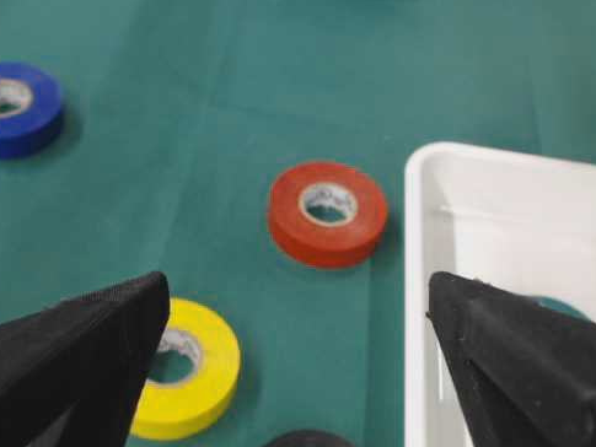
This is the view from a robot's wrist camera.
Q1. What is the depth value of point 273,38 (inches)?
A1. 24.1in.

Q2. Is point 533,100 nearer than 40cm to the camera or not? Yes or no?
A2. No.

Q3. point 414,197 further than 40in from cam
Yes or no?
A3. No.

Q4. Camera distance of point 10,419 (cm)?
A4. 9.0cm.

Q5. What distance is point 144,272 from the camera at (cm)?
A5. 45.1cm.

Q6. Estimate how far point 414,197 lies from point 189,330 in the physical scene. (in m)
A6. 0.153m.

